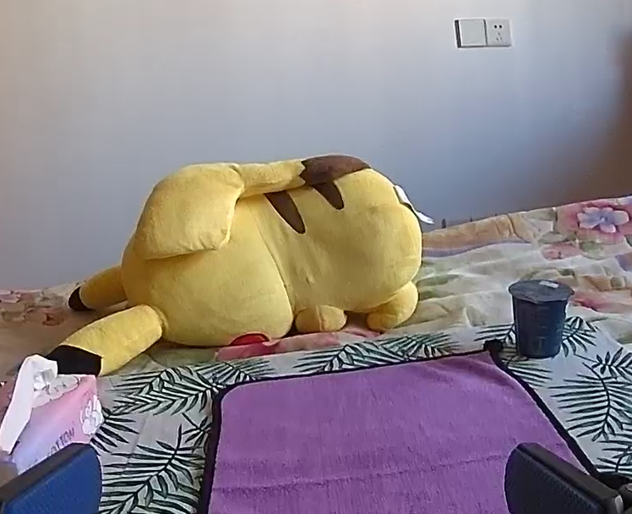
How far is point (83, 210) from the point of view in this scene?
5.734ft

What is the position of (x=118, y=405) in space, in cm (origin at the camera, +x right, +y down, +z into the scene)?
(-19.1, 14.2, 57.6)

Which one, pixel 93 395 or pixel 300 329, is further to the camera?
pixel 300 329

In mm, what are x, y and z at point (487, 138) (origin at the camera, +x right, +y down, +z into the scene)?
(508, -358, 1810)

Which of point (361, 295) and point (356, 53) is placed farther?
point (356, 53)

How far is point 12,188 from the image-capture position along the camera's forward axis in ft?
5.58

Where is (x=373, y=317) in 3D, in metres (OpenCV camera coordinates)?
(0.073, 0.077, 0.806)

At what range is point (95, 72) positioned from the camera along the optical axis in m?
1.65

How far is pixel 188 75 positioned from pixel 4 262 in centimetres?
79.0

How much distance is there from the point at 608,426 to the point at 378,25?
147.1 centimetres

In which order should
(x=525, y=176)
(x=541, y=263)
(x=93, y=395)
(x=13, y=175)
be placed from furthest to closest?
(x=525, y=176)
(x=13, y=175)
(x=541, y=263)
(x=93, y=395)

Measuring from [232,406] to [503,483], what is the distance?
0.850 feet

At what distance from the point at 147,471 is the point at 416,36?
1.54 metres

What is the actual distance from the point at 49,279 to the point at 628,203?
157.1 centimetres

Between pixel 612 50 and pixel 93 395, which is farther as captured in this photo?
pixel 612 50

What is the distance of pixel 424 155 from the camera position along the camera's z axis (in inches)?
71.28

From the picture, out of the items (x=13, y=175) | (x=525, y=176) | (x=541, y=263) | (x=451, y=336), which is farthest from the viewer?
(x=525, y=176)

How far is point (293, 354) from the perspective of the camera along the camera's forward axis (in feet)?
2.22

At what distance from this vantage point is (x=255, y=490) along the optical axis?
1.416 ft

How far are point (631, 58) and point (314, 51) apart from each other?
1019mm

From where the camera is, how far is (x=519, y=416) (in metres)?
0.50

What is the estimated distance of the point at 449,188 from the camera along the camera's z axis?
1.84m

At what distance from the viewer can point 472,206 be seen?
1860mm
